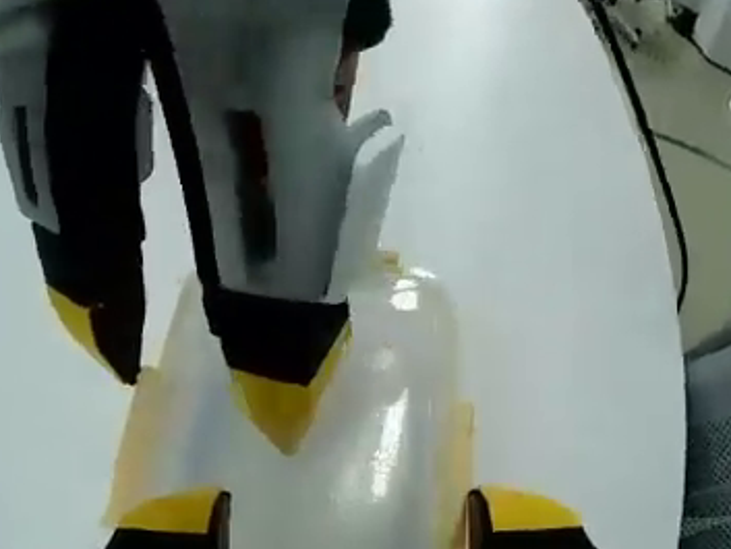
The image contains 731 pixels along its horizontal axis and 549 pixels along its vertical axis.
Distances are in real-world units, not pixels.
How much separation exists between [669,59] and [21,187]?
301.3 centimetres

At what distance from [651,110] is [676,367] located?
1.962 meters

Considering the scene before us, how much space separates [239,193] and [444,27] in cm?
45.8

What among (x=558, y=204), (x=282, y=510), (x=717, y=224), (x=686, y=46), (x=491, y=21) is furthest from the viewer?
(x=686, y=46)

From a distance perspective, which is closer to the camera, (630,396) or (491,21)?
(630,396)

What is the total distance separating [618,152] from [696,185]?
5.053 feet

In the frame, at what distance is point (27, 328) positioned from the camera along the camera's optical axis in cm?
22.8

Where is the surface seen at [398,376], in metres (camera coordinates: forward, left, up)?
(0.220, -0.017, -0.052)

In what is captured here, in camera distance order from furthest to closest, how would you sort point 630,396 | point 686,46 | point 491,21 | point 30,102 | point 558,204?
point 686,46 > point 491,21 > point 558,204 > point 630,396 > point 30,102

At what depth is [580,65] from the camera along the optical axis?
404mm

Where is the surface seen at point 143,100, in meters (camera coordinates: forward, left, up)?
(0.100, 0.059, 0.047)

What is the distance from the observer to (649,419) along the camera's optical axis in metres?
0.203

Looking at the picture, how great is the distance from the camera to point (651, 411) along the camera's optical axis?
206 mm

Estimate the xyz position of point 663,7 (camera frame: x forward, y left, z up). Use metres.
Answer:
(2.087, -2.053, 1.880)

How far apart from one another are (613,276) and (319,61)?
10.47 inches

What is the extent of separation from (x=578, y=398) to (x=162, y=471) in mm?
223

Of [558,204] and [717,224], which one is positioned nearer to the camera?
[558,204]

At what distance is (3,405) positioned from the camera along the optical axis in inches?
7.84

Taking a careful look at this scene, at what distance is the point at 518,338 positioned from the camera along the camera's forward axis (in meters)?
0.232

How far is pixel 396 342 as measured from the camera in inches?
9.05

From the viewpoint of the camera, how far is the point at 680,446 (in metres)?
0.193

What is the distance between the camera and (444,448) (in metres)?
0.200

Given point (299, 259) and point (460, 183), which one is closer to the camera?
point (299, 259)
